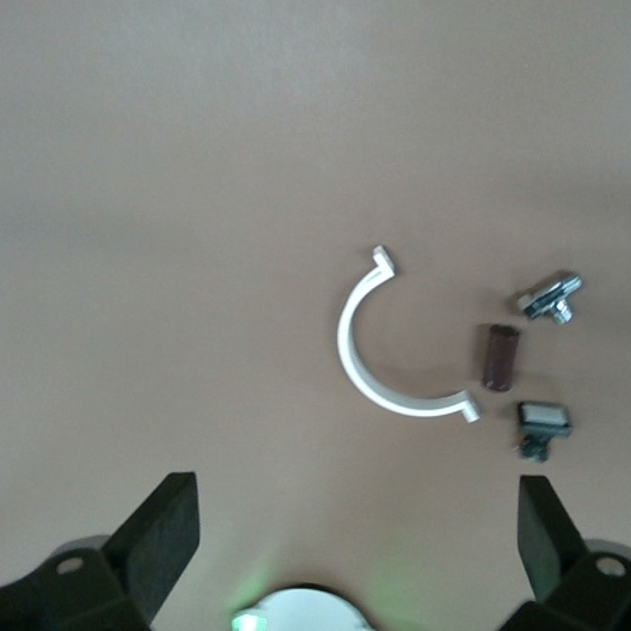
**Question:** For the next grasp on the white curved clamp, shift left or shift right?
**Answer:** right

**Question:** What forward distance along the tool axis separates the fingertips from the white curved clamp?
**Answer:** about 38.4 centimeters

